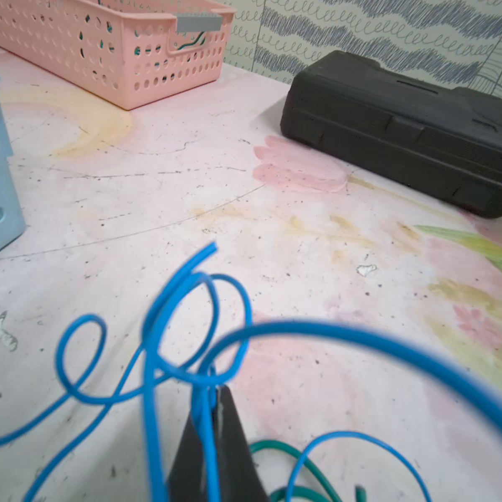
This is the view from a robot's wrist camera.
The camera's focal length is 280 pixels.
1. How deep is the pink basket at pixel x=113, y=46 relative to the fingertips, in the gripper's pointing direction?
25.6 centimetres more.
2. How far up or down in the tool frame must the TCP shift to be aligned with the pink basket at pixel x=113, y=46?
Go 12.4 centimetres up.
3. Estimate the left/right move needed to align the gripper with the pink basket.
Probably 9.4 centimetres to the left.
